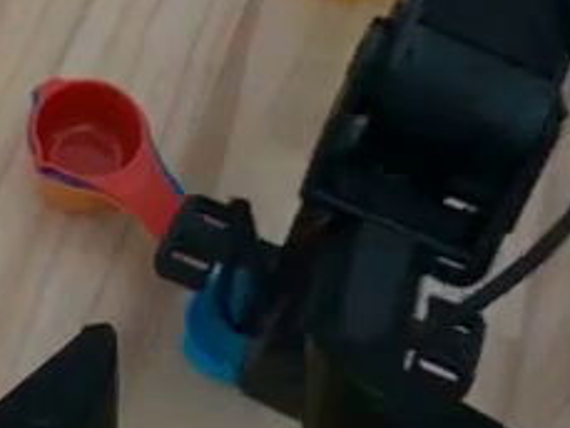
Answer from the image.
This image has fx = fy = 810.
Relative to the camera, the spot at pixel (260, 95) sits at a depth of 0.645 m.
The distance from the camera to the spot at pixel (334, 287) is 0.321 m.
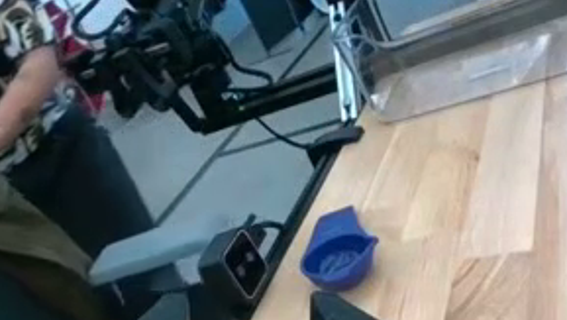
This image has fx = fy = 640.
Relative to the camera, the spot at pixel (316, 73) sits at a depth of 0.911 m.
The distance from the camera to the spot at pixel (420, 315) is 0.406 m.
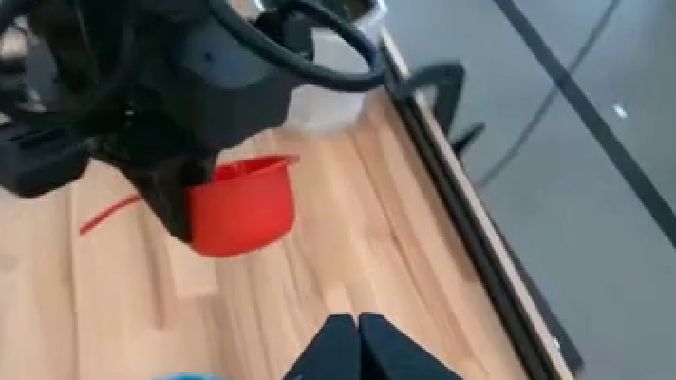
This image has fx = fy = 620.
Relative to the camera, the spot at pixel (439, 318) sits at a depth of 0.592 m.
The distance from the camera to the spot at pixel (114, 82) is 0.281 m.
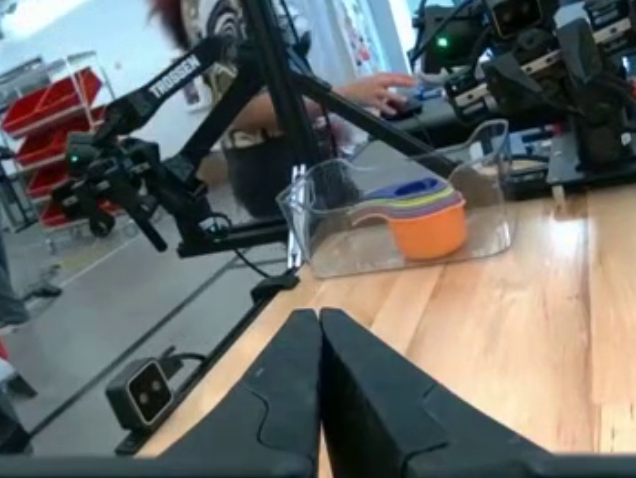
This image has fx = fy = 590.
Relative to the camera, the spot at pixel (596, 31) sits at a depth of 0.598 m.
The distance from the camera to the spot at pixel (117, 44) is 4.762 m.
